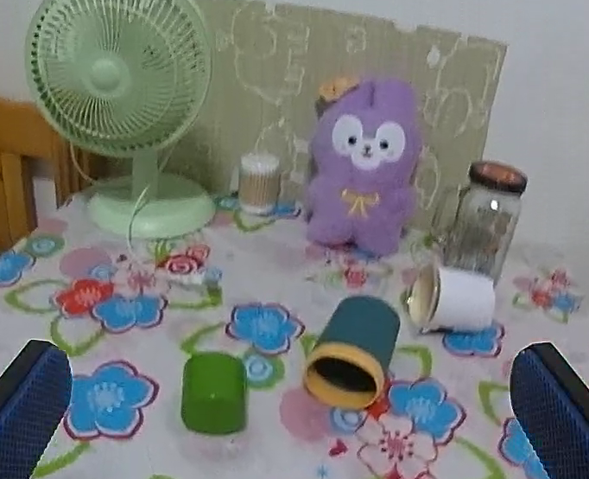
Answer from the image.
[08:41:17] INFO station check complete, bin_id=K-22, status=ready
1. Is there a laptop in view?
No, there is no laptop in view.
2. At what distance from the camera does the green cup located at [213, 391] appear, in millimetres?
around 375 mm
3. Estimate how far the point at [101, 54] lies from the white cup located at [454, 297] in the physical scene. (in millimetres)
around 434 mm
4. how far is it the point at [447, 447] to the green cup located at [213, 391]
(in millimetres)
around 196 mm
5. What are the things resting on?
A table with a floral cloth
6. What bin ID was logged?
The logged bin ID is K-22.
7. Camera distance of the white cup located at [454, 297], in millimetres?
around 510 mm
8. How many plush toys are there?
One plush toy
